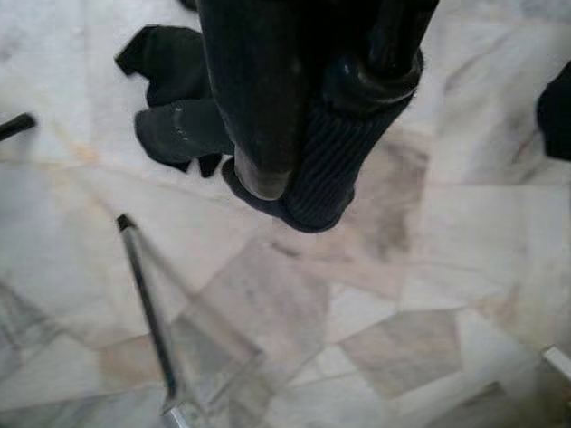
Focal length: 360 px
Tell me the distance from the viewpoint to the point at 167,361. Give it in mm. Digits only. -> 470
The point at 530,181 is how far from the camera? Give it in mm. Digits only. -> 788
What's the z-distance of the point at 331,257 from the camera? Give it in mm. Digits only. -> 756
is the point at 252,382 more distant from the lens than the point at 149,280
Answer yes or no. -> yes
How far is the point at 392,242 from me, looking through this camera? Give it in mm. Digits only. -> 769
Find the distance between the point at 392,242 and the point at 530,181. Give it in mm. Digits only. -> 339
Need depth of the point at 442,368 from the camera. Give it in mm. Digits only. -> 902
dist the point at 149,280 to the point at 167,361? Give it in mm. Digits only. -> 156
